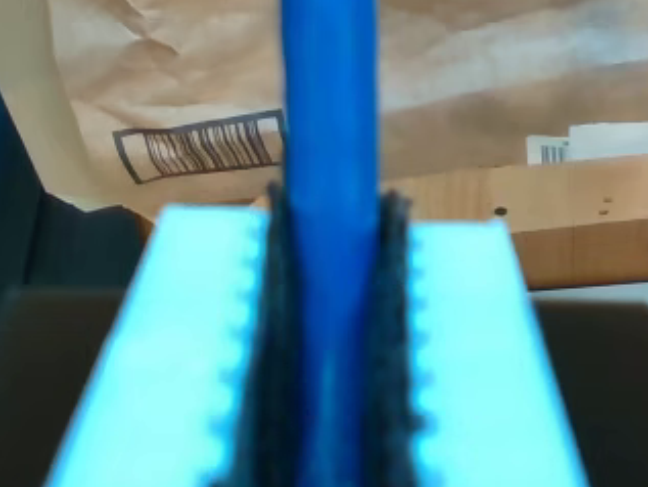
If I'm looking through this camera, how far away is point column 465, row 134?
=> I'd estimate 559 millimeters.
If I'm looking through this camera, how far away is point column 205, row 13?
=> I'd estimate 515 millimeters.
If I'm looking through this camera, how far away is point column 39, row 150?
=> I'd estimate 581 millimeters.
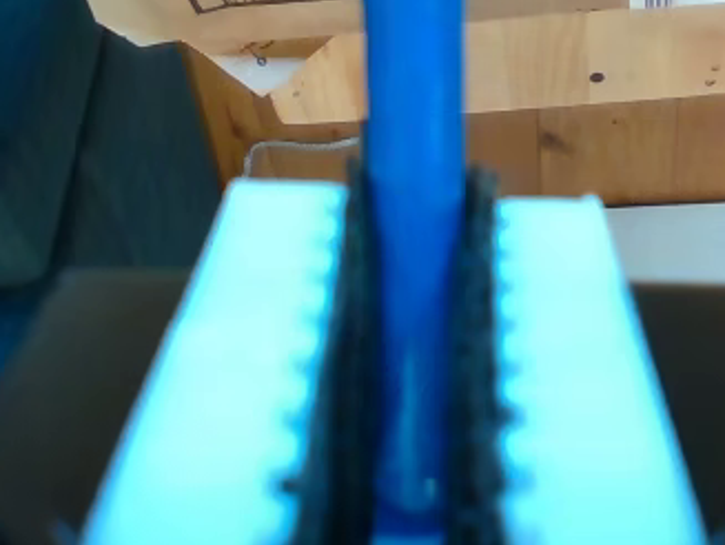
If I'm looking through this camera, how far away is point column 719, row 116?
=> I'd estimate 1850 millimeters.
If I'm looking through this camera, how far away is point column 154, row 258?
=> I'd estimate 1490 millimeters.
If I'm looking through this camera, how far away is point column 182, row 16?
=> I'd estimate 578 millimeters.
